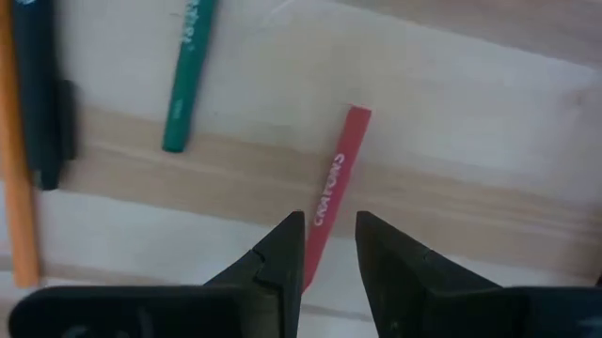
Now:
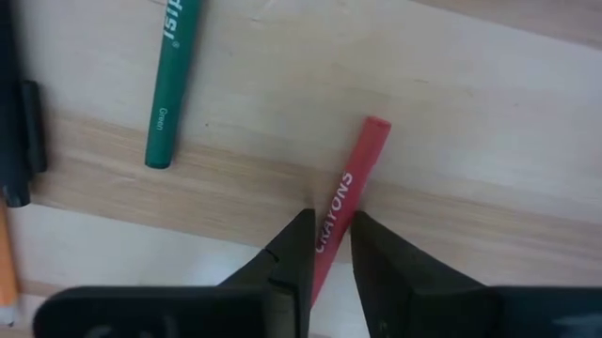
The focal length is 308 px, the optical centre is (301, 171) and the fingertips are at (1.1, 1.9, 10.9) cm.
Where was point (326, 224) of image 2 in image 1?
[323, 199]
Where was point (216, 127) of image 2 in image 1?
[224, 117]
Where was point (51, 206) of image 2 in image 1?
[76, 190]
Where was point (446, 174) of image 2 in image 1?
[424, 155]
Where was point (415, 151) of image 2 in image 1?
[393, 134]
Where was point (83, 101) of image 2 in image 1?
[110, 98]
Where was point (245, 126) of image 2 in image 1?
[248, 115]
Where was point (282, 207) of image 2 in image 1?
[282, 186]
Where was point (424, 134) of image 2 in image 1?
[400, 120]
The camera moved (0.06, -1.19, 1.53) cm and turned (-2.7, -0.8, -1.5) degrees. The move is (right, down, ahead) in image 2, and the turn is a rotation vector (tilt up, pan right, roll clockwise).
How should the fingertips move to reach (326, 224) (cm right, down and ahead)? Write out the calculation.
Match in image 1: (323, 199)
Lens distortion: small
Corrected for the turn = (323, 199) rotated by (2.7, 0.8, 1.5) degrees = (327, 185)
Parallax in y = 185 - 224 = -39 px
Pixels from centre = 185 - 171 = 14 px
Depth = (focal length · move down - pixels from centre · move ahead) / parallax = (308 · (-1.19) - 14 · 1.53) / (-39) = (-366.52 - 21.42) / (-39) = -387.94 / (-39) = 9.9 cm
Right of the camera = (x - centre x) · depth / focal length = (326 - 301) · 9.9 / 308 = 0.8 cm
Down from the camera = (y - centre y) · depth / focal length = (224 - 171) · 9.9 / 308 = 1.7 cm
Offset = (right, down, depth) - fingertips = (0.8, 1.7, 9.9) - (1.1, 1.9, 10.9) = (-0.3, -0.2, -1.0) cm
Between the fingers? yes
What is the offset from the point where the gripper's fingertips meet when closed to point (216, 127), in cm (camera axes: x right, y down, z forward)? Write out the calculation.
Match in image 1: (224, 117)
Lens distortion: small
Corrected for the turn = (224, 117) rotated by (2.7, 0.8, 1.5) degrees = (229, 100)
Parallax in y = 100 - 127 = -27 px
Pixels from centre = 100 - 171 = -71 px
Depth = (focal length · move down - pixels from centre · move ahead) / parallax = (308 · (-1.19) - (-71) · 1.53) / (-27) = (-366.52 - (-108.63)) / (-27) = -257.89 / (-27) = 9.6 cm
Right of the camera = (x - centre x) · depth / focal length = (216 - 301) · 9.6 / 308 = -2.6 cm
Down from the camera = (y - centre y) · depth / focal length = (127 - 171) · 9.6 / 308 = -1.4 cm
Offset = (right, down, depth) - fingertips = (-2.6, -1.4, 9.6) - (1.1, 1.9, 10.9) = (-3.7, -3.3, -1.3) cm
Between the fingers? no
